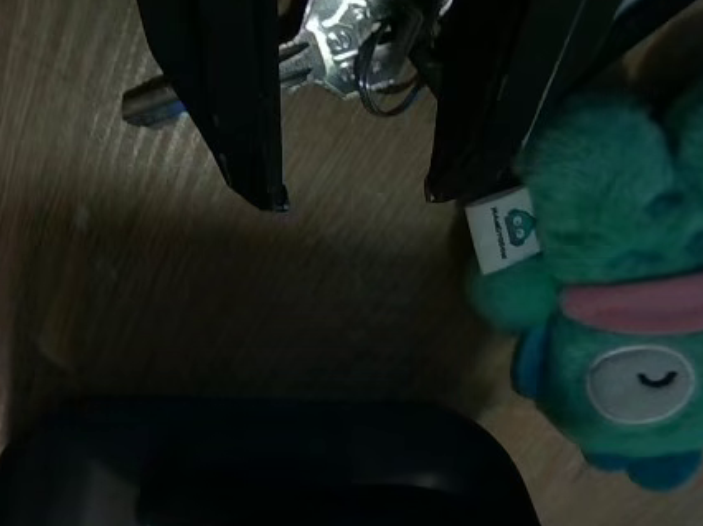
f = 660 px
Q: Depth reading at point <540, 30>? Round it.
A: 7 cm from the camera.
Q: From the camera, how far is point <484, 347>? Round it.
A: The depth is 21 cm.
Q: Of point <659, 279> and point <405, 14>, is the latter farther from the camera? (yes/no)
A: no
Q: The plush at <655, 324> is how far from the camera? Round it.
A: 15 cm from the camera.
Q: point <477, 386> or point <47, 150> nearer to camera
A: The closer one is point <47, 150>.
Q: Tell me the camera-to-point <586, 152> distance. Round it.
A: That's 14 cm.
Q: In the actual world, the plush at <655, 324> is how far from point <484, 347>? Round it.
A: Estimated: 6 cm.
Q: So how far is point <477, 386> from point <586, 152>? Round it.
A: Straight line: 10 cm.
